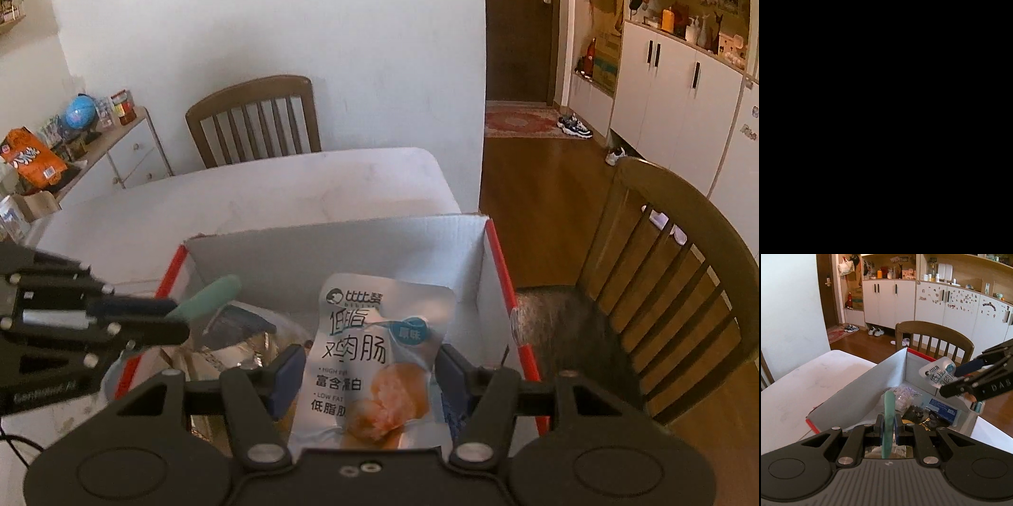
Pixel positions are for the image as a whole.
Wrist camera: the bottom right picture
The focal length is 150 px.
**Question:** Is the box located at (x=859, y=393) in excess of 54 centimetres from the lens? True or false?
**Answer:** False

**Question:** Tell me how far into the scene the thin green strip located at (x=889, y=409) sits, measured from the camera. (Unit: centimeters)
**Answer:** 13 centimetres

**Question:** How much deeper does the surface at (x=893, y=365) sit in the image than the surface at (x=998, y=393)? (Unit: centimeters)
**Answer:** 24 centimetres

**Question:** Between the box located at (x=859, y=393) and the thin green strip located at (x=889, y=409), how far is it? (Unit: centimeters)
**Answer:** 17 centimetres

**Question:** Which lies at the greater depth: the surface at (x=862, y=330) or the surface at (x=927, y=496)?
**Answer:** The surface at (x=862, y=330)

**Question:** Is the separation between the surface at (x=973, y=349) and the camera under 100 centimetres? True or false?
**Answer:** True

